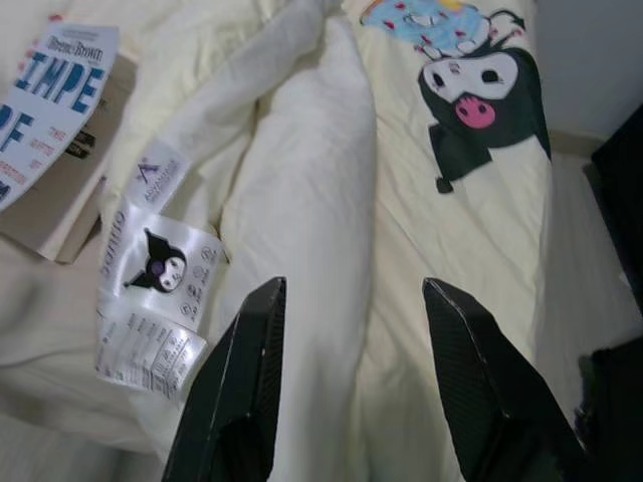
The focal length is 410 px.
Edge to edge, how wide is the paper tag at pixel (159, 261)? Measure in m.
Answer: Around 0.070 meters, I'd say.
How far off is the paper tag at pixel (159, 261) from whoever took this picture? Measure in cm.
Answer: Estimated at 25.2 centimeters.
